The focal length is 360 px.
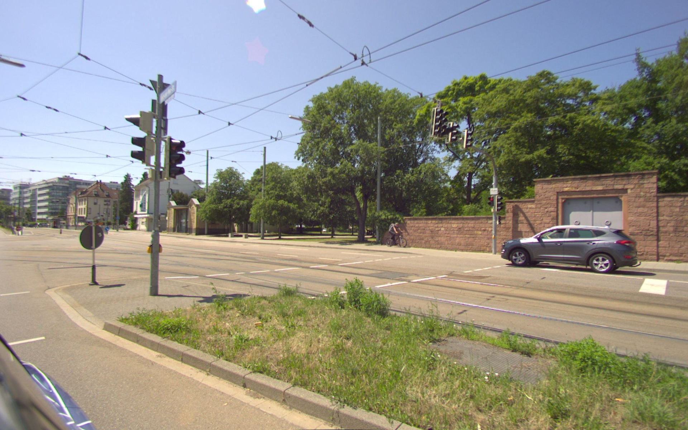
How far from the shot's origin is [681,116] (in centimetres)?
2546

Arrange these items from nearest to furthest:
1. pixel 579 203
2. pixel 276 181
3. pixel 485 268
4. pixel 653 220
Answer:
1. pixel 485 268
2. pixel 653 220
3. pixel 579 203
4. pixel 276 181

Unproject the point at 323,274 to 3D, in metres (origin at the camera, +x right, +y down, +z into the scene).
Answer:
(-0.52, 1.98, 12.02)

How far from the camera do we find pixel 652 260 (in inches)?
446

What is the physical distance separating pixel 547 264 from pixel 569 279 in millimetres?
2463

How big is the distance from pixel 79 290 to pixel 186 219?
1990 inches

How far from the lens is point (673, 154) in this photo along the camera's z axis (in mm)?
25386

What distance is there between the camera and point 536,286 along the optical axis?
381 inches

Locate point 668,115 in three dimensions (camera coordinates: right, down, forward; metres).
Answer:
(23.87, -6.93, 25.91)

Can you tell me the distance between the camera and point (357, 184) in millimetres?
29323

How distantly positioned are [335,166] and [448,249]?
1140cm

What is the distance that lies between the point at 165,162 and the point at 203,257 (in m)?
12.5

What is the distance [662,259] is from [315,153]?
28712mm

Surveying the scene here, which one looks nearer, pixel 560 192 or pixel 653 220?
pixel 653 220

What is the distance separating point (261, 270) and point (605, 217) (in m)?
16.0

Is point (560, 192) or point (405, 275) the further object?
point (560, 192)

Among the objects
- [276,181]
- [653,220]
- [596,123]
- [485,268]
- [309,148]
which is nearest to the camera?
[485,268]

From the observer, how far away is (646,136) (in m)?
28.8

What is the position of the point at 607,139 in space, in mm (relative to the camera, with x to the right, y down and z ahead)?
(16656, -4465, 22105)

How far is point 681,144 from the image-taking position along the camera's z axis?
25.5 m

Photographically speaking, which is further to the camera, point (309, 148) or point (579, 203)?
point (309, 148)

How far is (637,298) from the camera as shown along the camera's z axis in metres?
8.10

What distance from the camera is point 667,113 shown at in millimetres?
25877
